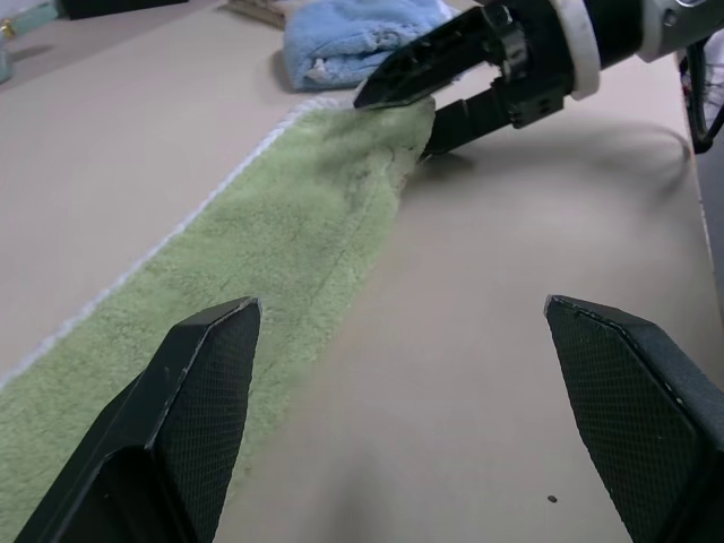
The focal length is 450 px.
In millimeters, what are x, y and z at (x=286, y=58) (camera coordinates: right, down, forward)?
(-65, -188, 387)

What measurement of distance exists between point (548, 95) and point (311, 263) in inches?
5.66

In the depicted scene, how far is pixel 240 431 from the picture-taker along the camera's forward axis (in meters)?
0.09

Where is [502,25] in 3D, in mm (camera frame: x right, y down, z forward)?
(67, -118, 210)

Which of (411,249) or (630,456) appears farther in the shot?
(411,249)

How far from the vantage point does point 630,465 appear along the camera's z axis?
71 mm

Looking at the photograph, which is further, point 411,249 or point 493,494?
point 411,249

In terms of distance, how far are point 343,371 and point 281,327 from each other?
0.03 m

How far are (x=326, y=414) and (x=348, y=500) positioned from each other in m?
0.03

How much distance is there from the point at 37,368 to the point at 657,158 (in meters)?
0.34

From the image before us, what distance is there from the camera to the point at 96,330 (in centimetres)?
19.1

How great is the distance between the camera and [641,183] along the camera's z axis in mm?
253

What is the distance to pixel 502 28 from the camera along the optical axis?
0.690 ft

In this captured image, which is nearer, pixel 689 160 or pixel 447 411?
pixel 447 411

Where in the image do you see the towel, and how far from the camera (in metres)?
(270,248), 0.223 metres

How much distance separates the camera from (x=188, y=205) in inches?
10.25

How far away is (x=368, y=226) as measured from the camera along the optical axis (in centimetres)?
23.0

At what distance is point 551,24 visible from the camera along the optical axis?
20.8 cm
